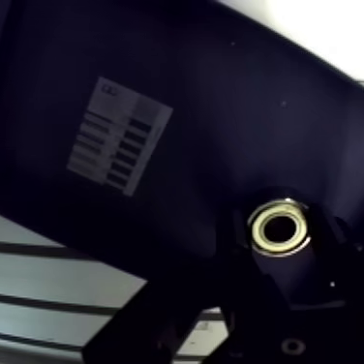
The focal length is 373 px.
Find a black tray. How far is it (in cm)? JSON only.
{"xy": [192, 106], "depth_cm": 15.8}
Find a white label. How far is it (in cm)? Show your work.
Location: (118, 136)
Opposite edges: (82, 121), (152, 153)
Span in pixels = sqrt((152 - 82)**2 + (153 - 121)**2) = 77 px
Physical span ~ 3.6 cm
Distance from the camera = focal length * physical span / span in pixels = 373 * 3.6 / 77 = 17.4 cm
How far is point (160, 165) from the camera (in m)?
0.17
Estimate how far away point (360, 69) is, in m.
0.15
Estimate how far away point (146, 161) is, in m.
0.17
